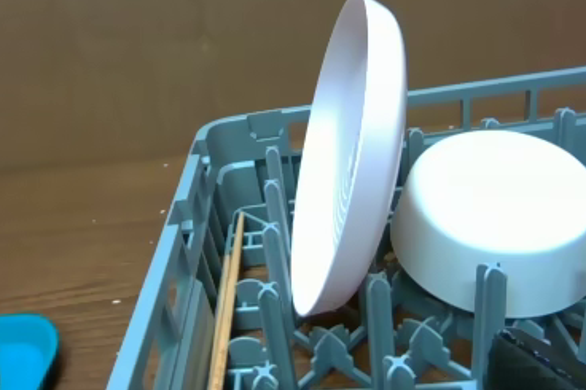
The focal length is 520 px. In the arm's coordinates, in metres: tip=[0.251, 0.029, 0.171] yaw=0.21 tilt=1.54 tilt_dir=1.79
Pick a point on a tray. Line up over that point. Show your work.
Tray: pixel (347, 374)
Going straight down, the gripper lands: below the image
Gap right in the image ≈ 0.031 m
Gap up in the image ≈ 0.137 m
Image right, in the arm's axes = (cos(yaw), sin(yaw)) = (cos(0.21), sin(0.21)) = (0.978, 0.208)
Image up, in the arm's axes = (-sin(yaw), cos(yaw)) = (-0.208, 0.978)
Move = gap right * image right + gap up * image up = 0.031 * (0.978, 0.208) + 0.137 * (-0.208, 0.978) = (0.002, 0.140) m
Goal = tip + move = (0.251, 0.029) + (0.002, 0.140) = (0.253, 0.169) m
Distance to move = sqrt(0.002^2 + 0.140^2) = 0.140 m
Lined up to begin with (within 0.02 m)? 0.140 >= 0.02, so no
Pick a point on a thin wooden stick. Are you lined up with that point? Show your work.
Thin wooden stick: pixel (231, 269)
Going straight down, the gripper lands: below the image
Gap right in the image ≈ -0.037 m
Gap up in the image ≈ 0.238 m
Image right, in the arm's axes = (cos(yaw), sin(yaw)) = (cos(0.21), sin(0.21)) = (0.978, 0.208)
Image up, in the arm's axes = (-sin(yaw), cos(yaw)) = (-0.208, 0.978)
Move = gap right * image right + gap up * image up = -0.037 * (0.978, 0.208) + 0.238 * (-0.208, 0.978) = (-0.086, 0.225) m
Goal = tip + move = (0.251, 0.029) + (-0.086, 0.225) = (0.165, 0.254) m
Distance to move = sqrt((-0.086)^2 + 0.225^2) = 0.241 m
Lined up (within 0.02 m)? 0.241 >= 0.02, so no
